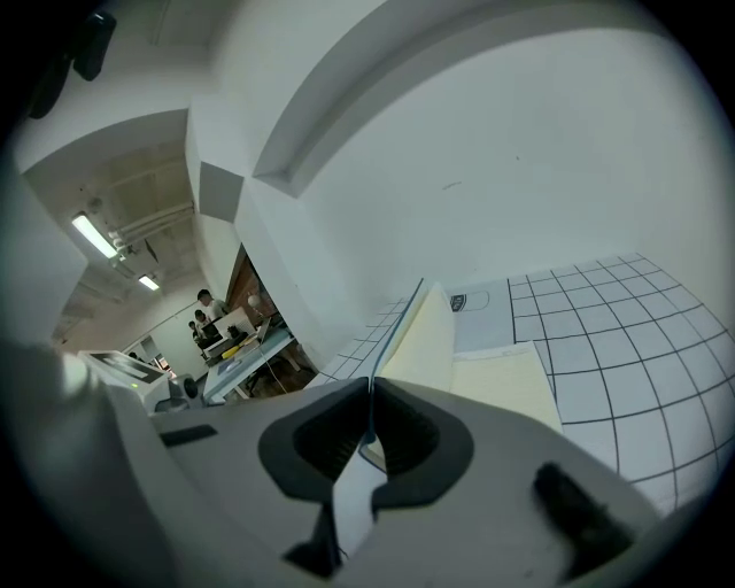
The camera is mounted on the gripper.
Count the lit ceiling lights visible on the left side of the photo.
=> There are two lit ceiling lights.
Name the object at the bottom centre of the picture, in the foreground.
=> It is a black two-fingered gripper.
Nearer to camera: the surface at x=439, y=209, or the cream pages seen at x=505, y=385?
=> the cream pages seen at x=505, y=385
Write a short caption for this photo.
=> Gripper holding a notebook's cover
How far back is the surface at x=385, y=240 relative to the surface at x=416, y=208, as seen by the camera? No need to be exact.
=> roughly 11 centimeters
